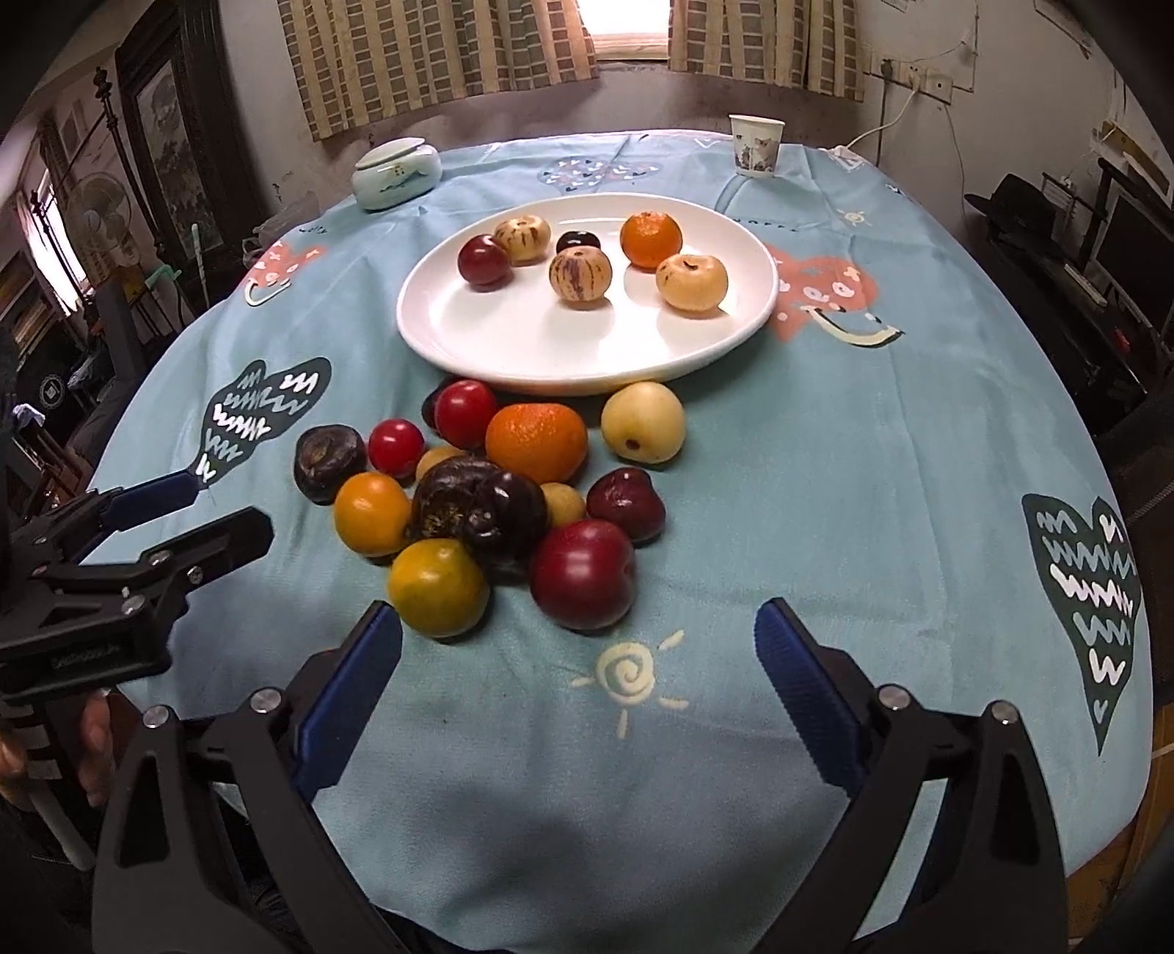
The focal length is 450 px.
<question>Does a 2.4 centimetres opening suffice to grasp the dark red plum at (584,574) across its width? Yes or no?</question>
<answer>No</answer>
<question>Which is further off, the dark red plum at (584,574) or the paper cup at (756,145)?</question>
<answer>The paper cup</answer>
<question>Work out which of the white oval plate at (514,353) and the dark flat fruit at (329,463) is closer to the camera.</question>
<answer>The dark flat fruit</answer>
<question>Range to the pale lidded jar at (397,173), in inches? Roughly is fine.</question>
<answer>19 inches</answer>
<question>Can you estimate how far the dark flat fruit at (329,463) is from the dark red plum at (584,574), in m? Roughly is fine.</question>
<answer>0.15 metres</answer>
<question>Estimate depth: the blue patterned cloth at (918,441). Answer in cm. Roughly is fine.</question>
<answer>20 centimetres</answer>
